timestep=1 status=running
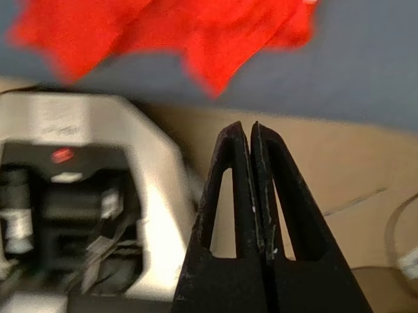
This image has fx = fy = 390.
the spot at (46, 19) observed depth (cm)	36
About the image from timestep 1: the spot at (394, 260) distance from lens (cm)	96
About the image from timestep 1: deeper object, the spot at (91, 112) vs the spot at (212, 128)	spot at (212, 128)
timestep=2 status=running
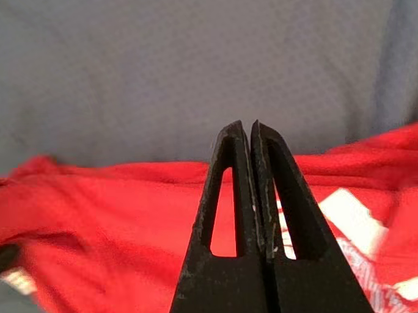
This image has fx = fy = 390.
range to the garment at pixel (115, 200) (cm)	30
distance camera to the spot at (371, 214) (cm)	26
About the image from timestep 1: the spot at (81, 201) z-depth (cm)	85
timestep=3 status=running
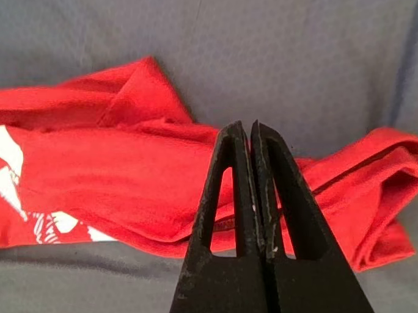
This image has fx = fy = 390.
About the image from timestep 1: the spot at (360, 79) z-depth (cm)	39
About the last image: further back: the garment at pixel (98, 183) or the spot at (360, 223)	garment at pixel (98, 183)
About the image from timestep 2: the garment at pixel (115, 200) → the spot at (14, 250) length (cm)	9
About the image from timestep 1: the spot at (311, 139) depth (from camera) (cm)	94
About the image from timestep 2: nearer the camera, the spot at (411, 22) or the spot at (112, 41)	spot at (411, 22)
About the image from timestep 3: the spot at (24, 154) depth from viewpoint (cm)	27
